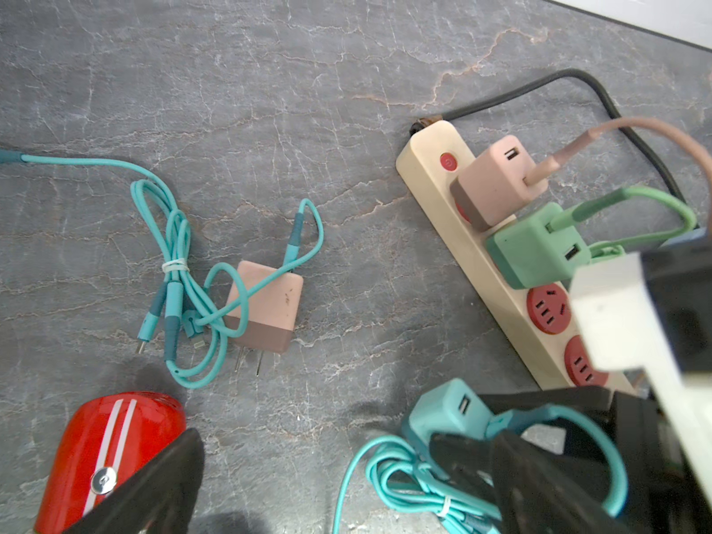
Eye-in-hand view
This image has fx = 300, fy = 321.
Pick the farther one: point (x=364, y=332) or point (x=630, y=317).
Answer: Point (x=364, y=332).
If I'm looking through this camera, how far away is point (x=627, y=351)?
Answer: 0.096 meters.
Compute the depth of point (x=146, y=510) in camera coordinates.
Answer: 0.066 meters.
